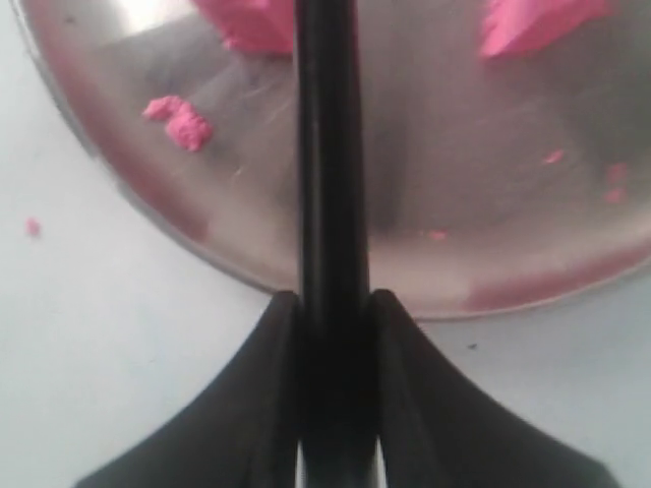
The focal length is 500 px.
<question>What distance separates the spot at column 91, row 336 from the camera (cm)? Digits only.</question>
<answer>19.1</answer>
<question>Is the camera more than 20 centimetres away from the spot at column 601, row 129? Yes or no?</question>
<answer>no</answer>
<question>Tell me the distance between the camera and the spot at column 382, row 125. I need it in cm. Digits only.</question>
<answer>16.6</answer>
